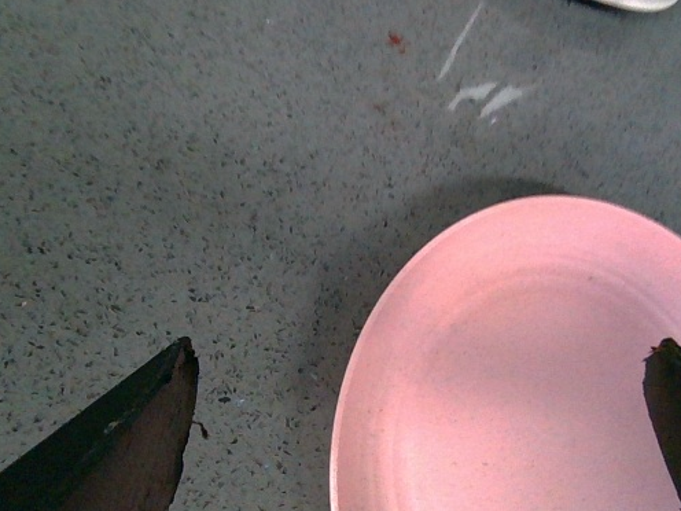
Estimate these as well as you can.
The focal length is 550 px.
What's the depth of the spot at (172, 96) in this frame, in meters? roughly 0.245 meters
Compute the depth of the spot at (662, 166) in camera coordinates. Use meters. roughly 0.298 meters
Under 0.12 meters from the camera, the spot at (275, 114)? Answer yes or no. no
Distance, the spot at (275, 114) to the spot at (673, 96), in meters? roughly 0.241 meters
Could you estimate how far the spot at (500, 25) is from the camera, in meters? roughly 0.302 meters
